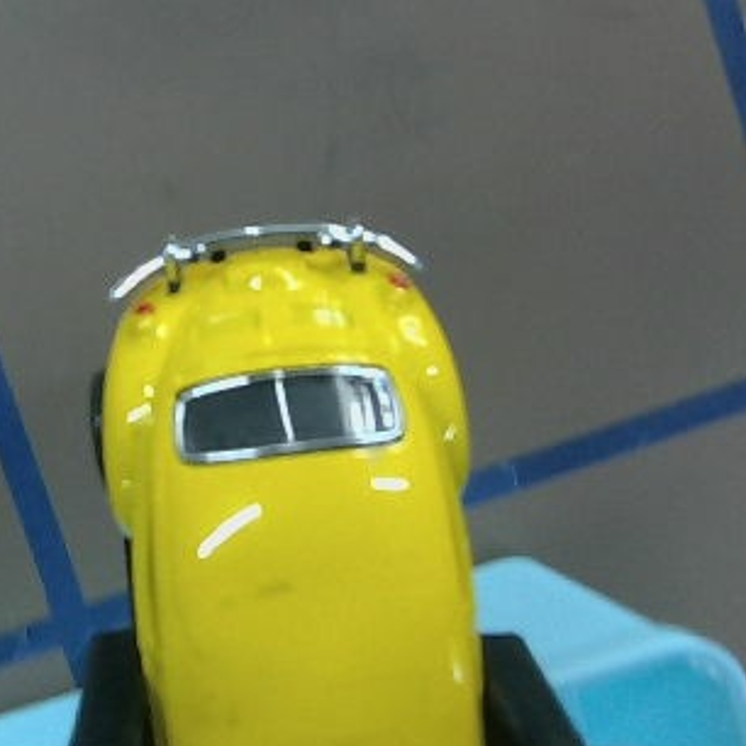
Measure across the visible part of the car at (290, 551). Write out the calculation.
Actual span ≈ 4.1 cm
Edges: (131, 560), (467, 542)
Apparent span = sqrt((467 - 131)^2 + (560 - 542)^2) = 336 px
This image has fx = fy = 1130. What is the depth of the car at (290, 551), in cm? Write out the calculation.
Depth = focal length * actual span / apparent span = 1130 * 4.1 / 336 = 13.8 cm
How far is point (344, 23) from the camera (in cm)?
32.9
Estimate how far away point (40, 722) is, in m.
0.322
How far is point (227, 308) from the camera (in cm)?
14.5
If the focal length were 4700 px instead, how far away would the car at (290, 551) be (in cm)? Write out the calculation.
Depth = focal length * actual span / apparent span = 4700 * 4.1 / 336 = 57.4 cm
